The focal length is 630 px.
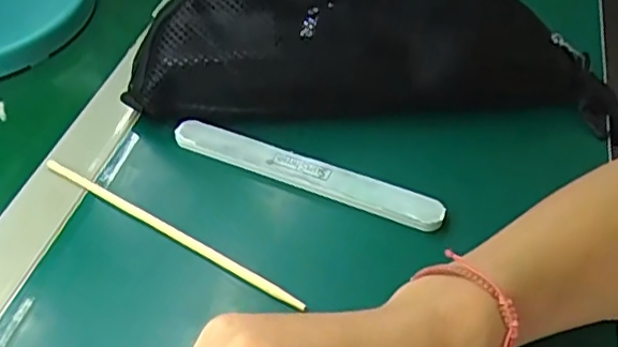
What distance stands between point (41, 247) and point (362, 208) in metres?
0.181

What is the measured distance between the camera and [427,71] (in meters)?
0.404

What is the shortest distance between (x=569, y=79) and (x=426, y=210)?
15.4cm

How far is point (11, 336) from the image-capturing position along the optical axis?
315 millimetres

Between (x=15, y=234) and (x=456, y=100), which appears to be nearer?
(x=15, y=234)

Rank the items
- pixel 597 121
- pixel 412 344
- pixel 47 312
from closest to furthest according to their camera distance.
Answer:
pixel 412 344 → pixel 47 312 → pixel 597 121

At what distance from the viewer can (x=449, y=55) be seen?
39.5cm

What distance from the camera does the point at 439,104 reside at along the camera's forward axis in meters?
0.413

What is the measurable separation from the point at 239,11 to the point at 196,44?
0.034 meters

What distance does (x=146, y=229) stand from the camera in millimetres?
355

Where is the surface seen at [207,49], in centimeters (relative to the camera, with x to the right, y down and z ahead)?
(-6.2, -7.5, 38.1)

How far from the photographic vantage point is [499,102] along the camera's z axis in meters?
0.421

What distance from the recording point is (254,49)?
38.9 centimetres

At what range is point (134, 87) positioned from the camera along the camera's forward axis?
1.307ft

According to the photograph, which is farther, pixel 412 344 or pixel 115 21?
pixel 115 21

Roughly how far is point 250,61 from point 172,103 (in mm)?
57

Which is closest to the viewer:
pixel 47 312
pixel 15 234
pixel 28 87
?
pixel 47 312

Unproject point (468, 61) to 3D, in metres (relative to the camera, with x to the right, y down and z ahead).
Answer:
(0.100, -0.071, 0.394)

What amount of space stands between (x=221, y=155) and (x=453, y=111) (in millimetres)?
154

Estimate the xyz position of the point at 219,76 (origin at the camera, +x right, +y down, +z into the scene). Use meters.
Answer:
(-0.056, -0.060, 0.388)

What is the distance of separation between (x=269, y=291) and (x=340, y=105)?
146 millimetres

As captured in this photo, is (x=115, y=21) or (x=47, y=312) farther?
(x=115, y=21)

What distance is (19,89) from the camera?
1.937 ft
